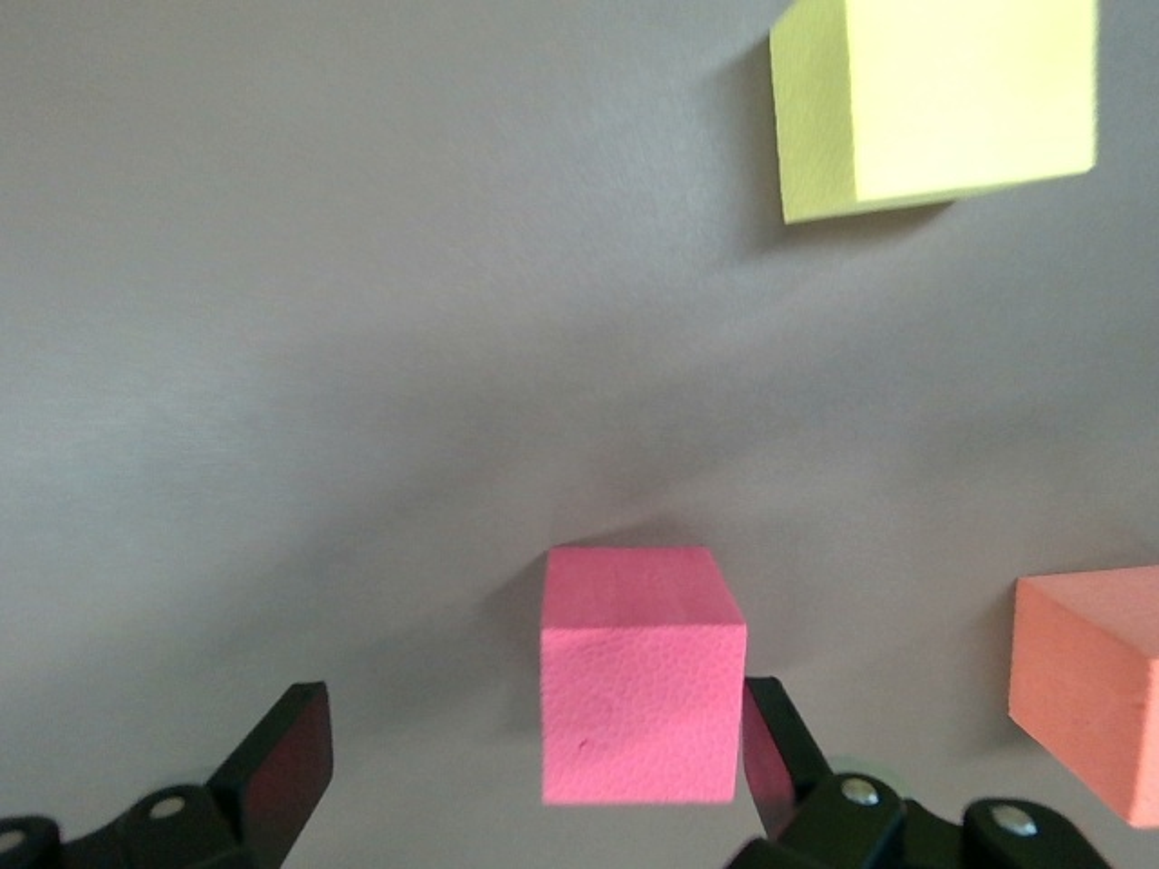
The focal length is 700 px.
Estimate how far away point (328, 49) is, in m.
0.224
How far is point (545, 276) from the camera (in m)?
0.240
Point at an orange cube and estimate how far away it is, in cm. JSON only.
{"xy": [1091, 678], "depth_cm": 23.4}
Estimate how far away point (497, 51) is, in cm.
22.5
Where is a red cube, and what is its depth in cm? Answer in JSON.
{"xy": [641, 674], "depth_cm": 20.9}
